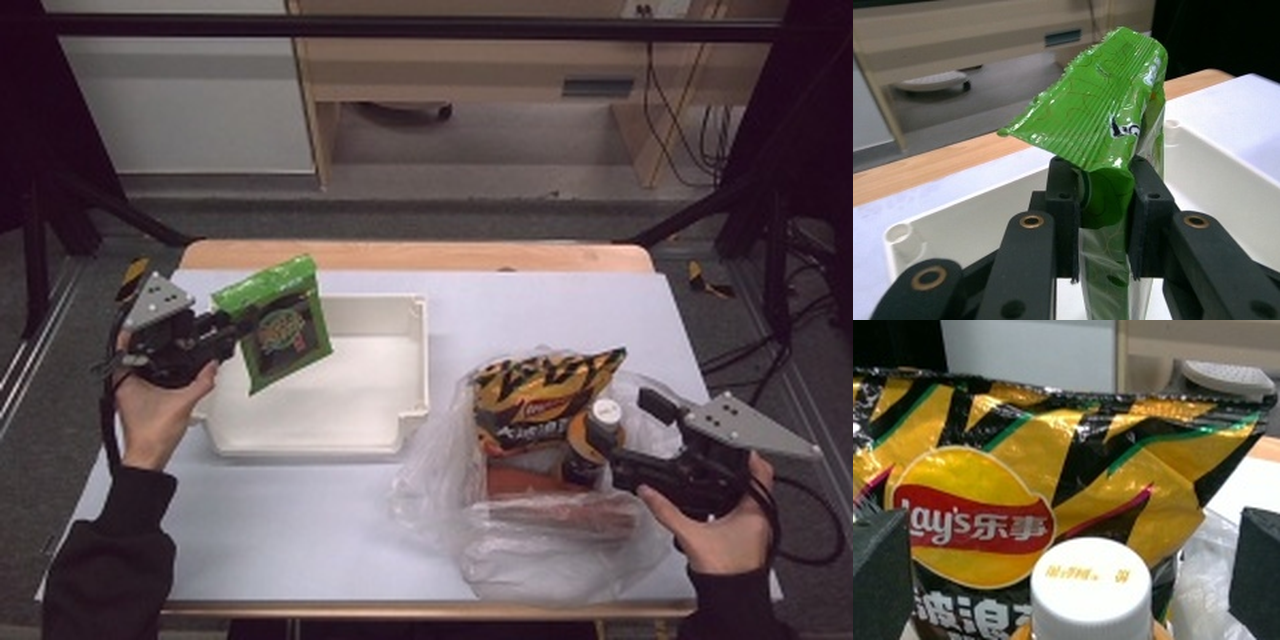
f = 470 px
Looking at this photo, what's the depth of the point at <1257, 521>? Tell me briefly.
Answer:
Maybe 94mm.
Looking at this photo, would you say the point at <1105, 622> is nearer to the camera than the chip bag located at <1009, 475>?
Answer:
Yep
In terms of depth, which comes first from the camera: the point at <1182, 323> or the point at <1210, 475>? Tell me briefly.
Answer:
Pretty sure it's the point at <1210, 475>.
